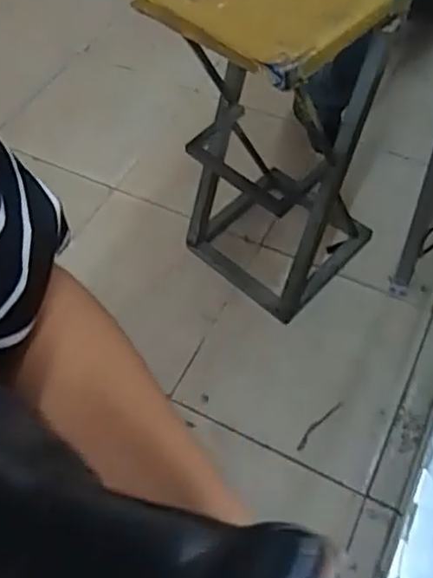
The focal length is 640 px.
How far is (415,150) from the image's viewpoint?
1482 millimetres

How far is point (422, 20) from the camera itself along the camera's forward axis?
1.701 metres

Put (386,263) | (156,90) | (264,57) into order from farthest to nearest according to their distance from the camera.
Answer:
(156,90)
(386,263)
(264,57)

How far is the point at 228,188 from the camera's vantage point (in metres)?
1.377

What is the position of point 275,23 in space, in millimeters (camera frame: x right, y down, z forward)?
(78, -350, 802)

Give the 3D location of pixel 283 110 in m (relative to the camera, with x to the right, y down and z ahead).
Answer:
(0.173, -0.462, 1.596)

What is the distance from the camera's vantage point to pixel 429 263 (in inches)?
50.75

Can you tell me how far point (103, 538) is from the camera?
0.152 metres

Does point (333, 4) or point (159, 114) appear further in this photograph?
point (159, 114)

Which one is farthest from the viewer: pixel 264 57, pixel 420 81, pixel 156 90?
pixel 156 90

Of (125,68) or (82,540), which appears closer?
(82,540)

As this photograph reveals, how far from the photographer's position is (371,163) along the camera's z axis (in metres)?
1.532

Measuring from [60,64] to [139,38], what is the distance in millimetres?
339

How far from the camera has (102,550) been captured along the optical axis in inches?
5.98

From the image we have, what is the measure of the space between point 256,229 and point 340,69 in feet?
1.295

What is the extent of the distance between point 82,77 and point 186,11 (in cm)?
118.0

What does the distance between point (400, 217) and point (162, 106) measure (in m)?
0.762

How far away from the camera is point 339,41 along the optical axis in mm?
812

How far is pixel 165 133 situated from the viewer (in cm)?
179.3

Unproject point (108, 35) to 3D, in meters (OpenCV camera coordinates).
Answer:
(-0.329, -0.776, 1.894)

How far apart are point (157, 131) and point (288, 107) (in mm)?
421

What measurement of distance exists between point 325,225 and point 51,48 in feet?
3.910

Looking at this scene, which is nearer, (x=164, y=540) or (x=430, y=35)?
(x=164, y=540)
